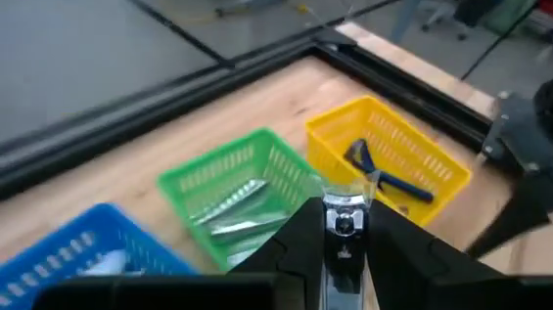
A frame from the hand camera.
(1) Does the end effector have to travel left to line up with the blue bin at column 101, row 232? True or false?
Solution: True
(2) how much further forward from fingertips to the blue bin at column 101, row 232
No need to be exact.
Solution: 0.09 metres
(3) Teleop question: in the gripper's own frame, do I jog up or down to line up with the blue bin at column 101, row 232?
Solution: Down
